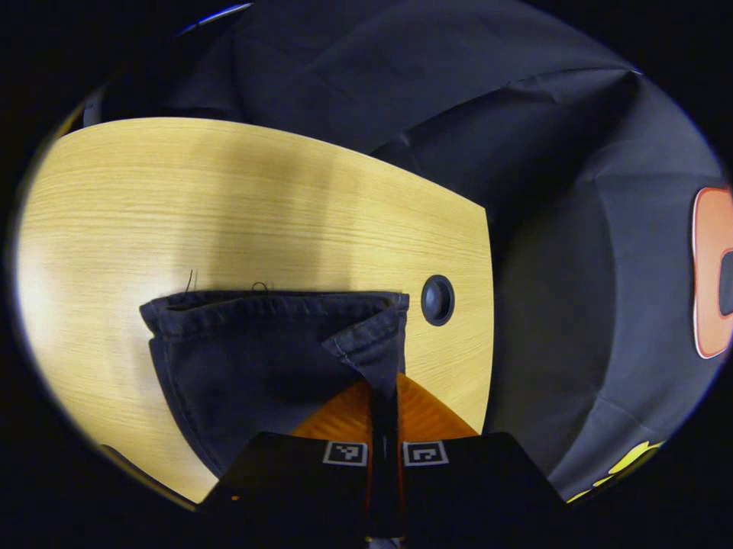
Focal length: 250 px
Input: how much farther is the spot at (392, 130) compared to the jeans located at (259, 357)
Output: 285 mm
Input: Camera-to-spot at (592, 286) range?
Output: 198 mm
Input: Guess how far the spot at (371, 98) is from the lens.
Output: 354 mm
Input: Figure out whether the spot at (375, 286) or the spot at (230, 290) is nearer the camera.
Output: the spot at (230, 290)
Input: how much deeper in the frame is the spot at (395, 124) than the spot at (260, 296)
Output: 264 mm
